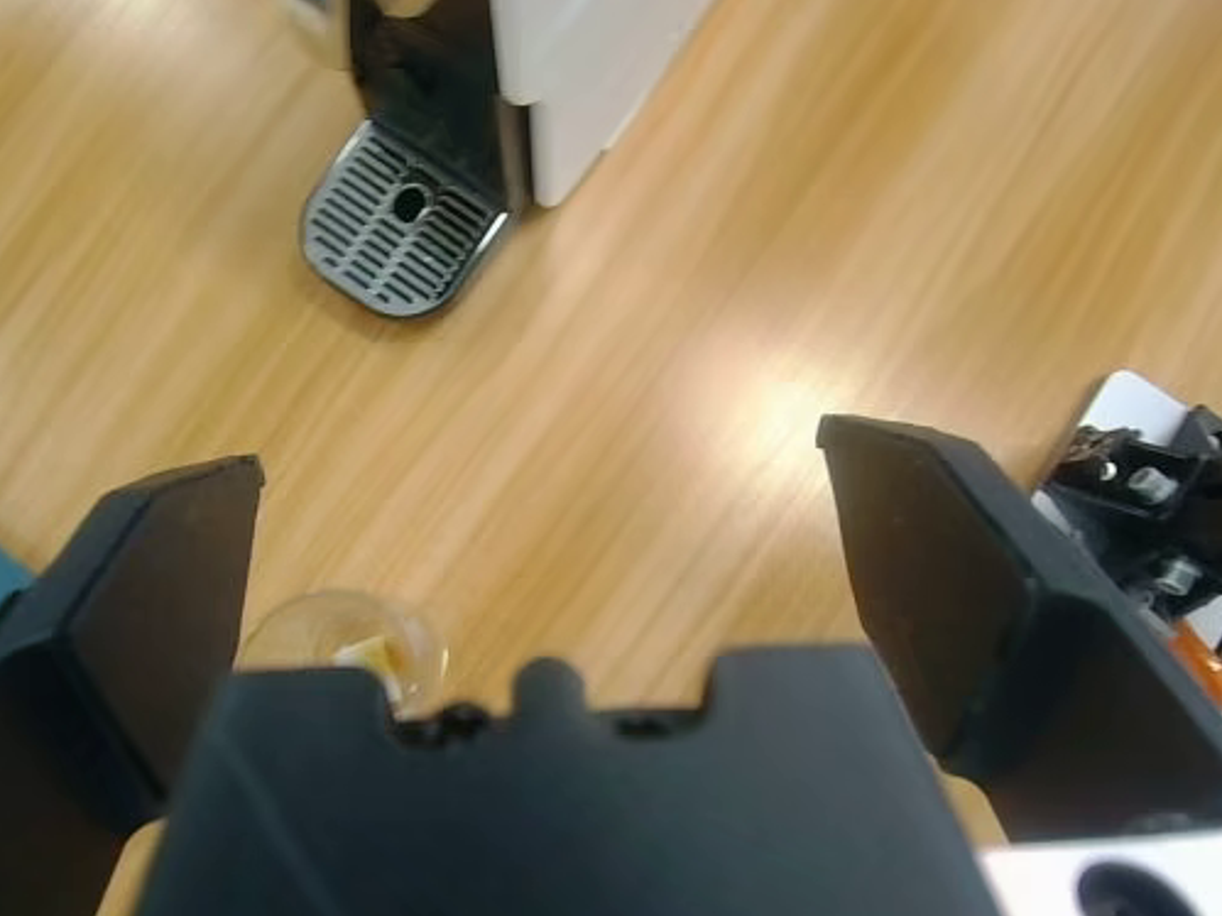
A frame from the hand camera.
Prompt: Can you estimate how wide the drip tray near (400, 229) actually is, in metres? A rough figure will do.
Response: 0.08m

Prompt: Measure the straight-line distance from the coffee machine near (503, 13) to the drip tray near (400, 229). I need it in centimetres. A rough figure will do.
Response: 14cm

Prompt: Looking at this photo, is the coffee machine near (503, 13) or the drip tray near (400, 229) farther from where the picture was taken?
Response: the drip tray

